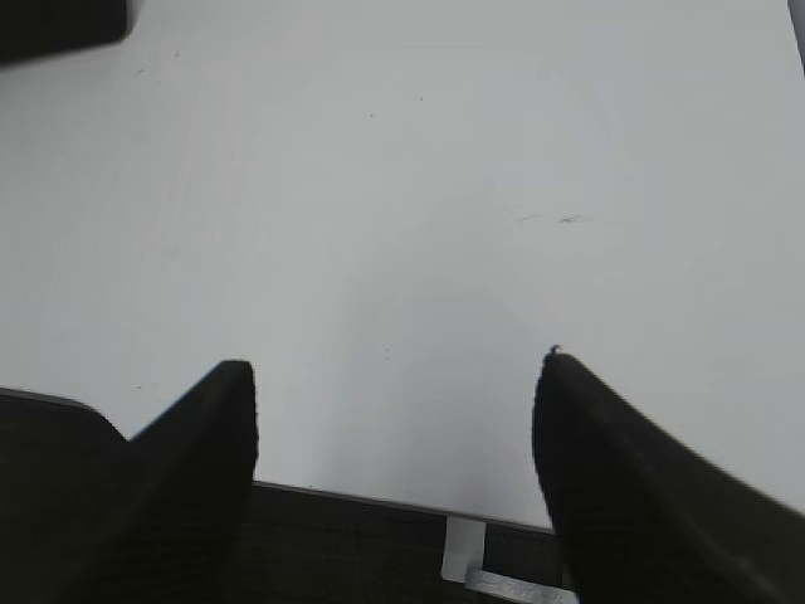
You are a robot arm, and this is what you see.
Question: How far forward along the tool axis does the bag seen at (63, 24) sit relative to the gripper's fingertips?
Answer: 32.5 centimetres

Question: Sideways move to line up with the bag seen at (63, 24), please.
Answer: 20.3 centimetres to the left

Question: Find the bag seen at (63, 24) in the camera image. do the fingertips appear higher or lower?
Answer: lower

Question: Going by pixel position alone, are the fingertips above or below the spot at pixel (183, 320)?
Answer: below

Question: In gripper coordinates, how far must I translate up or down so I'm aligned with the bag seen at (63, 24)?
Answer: 5.7 centimetres up

